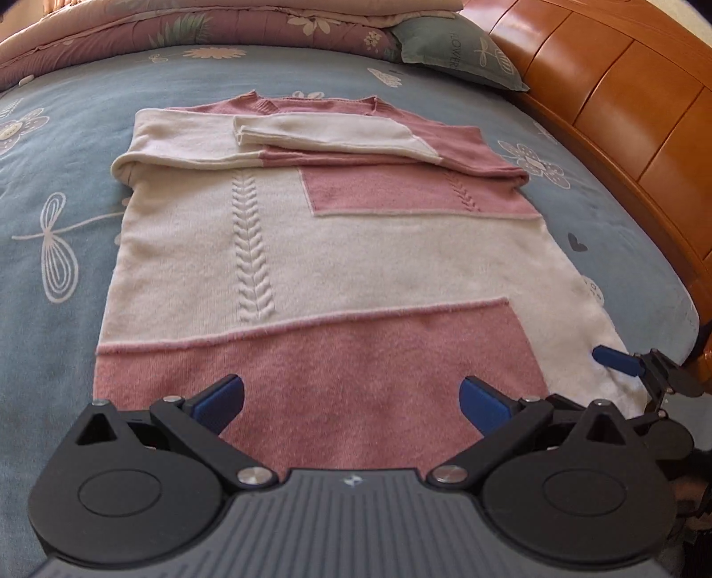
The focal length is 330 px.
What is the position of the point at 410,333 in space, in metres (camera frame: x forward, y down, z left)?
(0.211, 0.021, -0.037)

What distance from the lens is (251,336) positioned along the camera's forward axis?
181 mm

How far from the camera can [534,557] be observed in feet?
0.11

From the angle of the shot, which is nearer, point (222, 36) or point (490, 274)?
point (490, 274)

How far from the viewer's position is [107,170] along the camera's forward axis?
243 mm

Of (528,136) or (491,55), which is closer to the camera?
(528,136)

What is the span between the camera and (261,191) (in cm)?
26.2

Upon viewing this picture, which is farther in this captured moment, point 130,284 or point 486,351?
point 486,351

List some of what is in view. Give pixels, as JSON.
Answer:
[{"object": "blue sheet", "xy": [58, 231]}]

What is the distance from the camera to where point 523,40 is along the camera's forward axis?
749 mm

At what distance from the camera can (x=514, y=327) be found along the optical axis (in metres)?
0.24

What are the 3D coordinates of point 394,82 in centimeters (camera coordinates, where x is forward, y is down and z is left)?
(60.5, -47.4, -9.2)

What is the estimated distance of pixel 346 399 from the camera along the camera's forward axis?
17.5cm

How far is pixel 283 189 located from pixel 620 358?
34.7 centimetres

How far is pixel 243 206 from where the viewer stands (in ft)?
0.80

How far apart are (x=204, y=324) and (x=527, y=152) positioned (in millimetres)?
663

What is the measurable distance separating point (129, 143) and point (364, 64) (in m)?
0.62

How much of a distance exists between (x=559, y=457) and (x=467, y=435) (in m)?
0.14
